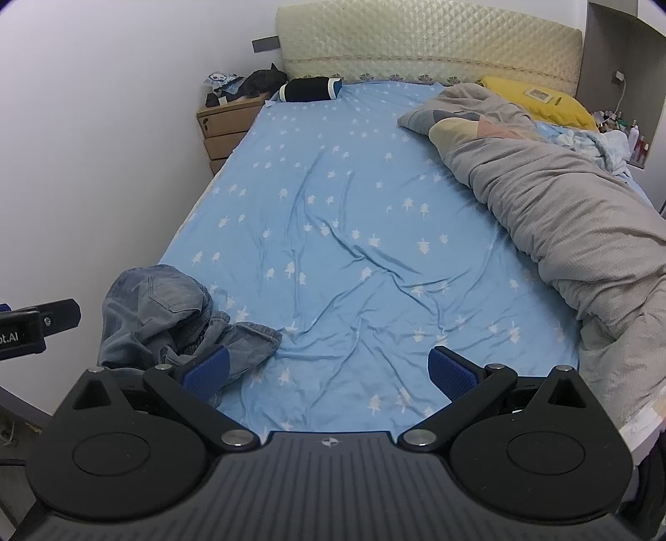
greater camera distance (the surface at (153, 53), the surface at (172, 297)) ... the surface at (153, 53)
3D distance between the surface at (359, 410) and the grey duvet seen at (561, 224) ... 49.2cm
nearest pick (the surface at (296, 496), the surface at (312, 125)) ... the surface at (296, 496)
the surface at (172, 297) → the surface at (312, 125) length ... 90.2cm
estimated depth of the grey duvet seen at (561, 224) ... 45.5cm
